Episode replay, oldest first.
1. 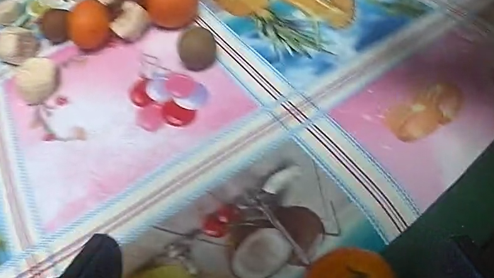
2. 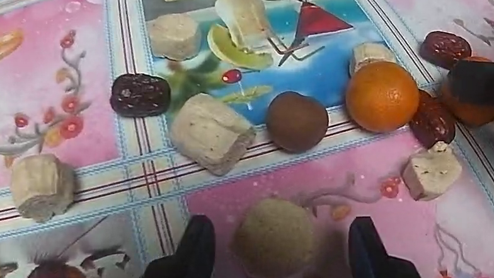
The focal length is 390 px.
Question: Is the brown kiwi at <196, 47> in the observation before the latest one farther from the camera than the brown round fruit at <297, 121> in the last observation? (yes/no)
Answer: Yes.

